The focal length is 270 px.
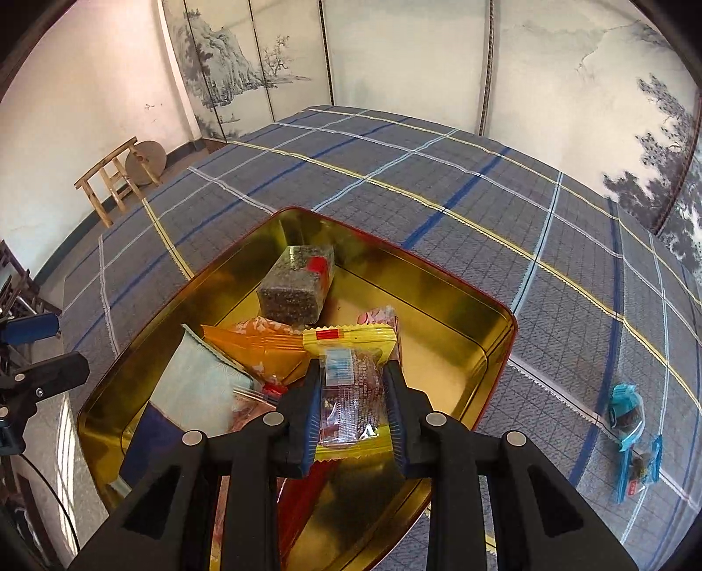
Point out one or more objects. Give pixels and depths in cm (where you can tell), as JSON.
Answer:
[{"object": "wooden stool", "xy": [116, 176]}, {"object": "yellow-edged clear snack packet", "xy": [351, 391]}, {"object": "dark seeded block", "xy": [294, 286], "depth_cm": 15.6}, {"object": "gold tin", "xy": [439, 286], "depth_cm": 15.2}]

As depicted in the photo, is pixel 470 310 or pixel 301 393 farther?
pixel 470 310

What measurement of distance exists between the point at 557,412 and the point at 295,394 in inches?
6.61

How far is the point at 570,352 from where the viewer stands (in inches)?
6.01

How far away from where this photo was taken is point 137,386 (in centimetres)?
13.9

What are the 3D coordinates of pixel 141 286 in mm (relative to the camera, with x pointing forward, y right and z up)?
(227, -228, 12)

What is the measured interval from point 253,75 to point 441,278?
1.36m

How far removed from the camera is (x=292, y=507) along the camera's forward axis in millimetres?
102

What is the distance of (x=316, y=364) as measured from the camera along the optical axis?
0.356 ft

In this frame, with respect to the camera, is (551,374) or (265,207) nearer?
(551,374)

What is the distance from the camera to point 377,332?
11.8cm

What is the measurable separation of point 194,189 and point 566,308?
0.49m

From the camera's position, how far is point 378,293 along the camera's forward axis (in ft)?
0.64

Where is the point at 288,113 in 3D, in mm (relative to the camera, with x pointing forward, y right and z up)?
(945, -276, 795)

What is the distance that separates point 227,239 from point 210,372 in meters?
0.17

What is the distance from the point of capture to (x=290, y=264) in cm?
17.6

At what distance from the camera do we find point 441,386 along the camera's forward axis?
0.15 m

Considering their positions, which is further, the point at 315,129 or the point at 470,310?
the point at 315,129
